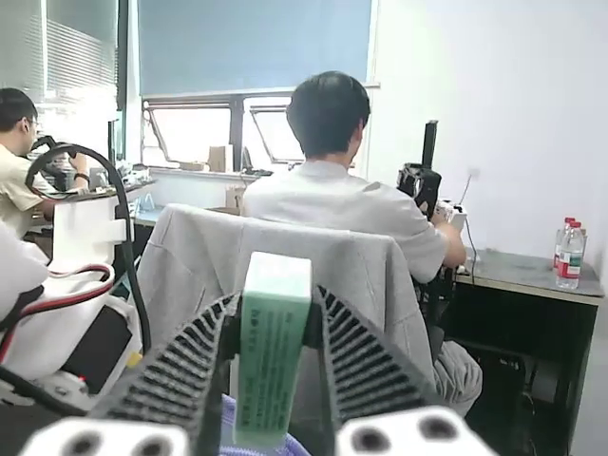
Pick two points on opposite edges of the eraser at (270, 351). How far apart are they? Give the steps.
Physical span ≈ 1.8 cm
Endpoints: (241, 349), (300, 353)
Span in pixels = √((300 − 241)² + (353 − 349)²) = 59 px
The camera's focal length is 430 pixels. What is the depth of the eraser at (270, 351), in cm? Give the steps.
Depth = focal length × physical span / span in pixels = 430 × 1.8 / 59 = 13.1 cm
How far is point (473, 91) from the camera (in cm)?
181.0
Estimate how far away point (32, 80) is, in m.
2.569
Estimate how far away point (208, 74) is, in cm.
261.0
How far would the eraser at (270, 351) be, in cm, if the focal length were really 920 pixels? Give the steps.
Depth = focal length × physical span / span in pixels = 920 × 1.8 / 59 = 28.1 cm
